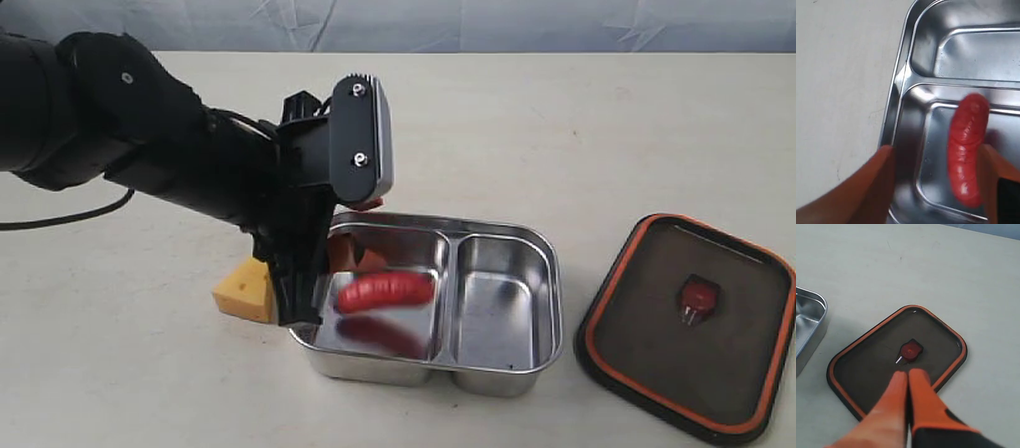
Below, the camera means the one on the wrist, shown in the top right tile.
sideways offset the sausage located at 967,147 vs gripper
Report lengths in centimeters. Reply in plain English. The TCP must translate sideways to align with the sausage located at 967,147, by 2.4 centimeters to the right.
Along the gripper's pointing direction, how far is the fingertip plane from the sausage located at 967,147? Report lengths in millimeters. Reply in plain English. The approach depth from the fingertips to the sausage located at 967,147 is about 49 millimeters.
